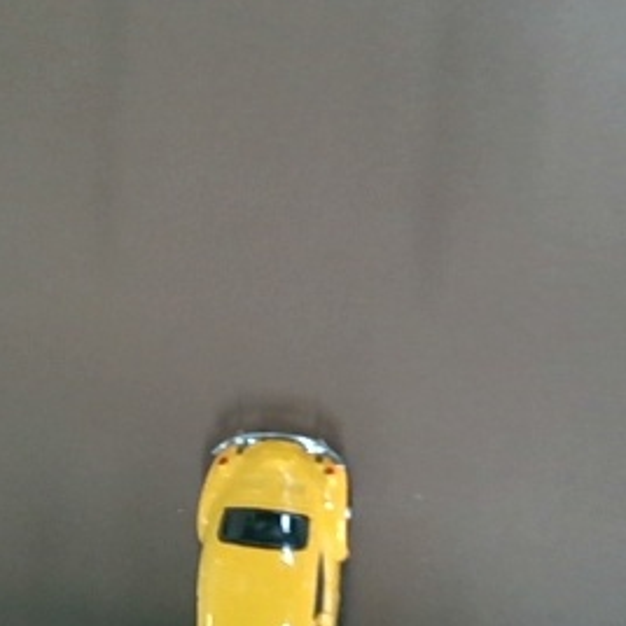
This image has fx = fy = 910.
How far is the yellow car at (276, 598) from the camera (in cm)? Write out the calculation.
True span ≈ 4.2 cm
Edge pixels: (198, 595), (338, 602)
Span in pixels = √((338 − 198)² + (602 − 595)²) = 140 px
Depth = focal length × true span ÷ span in pixels = 910 × 4.2 ÷ 140 = 27.3 cm
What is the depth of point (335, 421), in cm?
28.5
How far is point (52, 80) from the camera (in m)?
0.275
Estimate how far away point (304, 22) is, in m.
0.264
